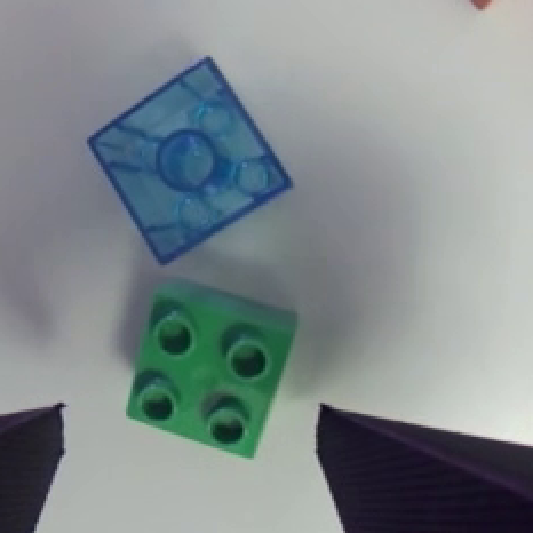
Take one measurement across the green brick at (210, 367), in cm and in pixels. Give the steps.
Real size: about 3.1 cm
Endpoints: (140, 346), (276, 387)
Apparent size = sqrt((276 - 140)^2 + (387 - 346)^2) = 142 px
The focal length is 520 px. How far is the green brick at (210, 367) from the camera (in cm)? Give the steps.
Depth = focal length * real size / apparent size = 520 * 3.1 / 142 = 11.4 cm
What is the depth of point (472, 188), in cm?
11.0
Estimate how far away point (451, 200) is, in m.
0.112
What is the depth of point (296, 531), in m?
0.133
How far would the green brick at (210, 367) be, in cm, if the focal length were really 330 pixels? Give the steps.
Depth = focal length * real size / apparent size = 330 * 3.1 / 142 = 7.2 cm
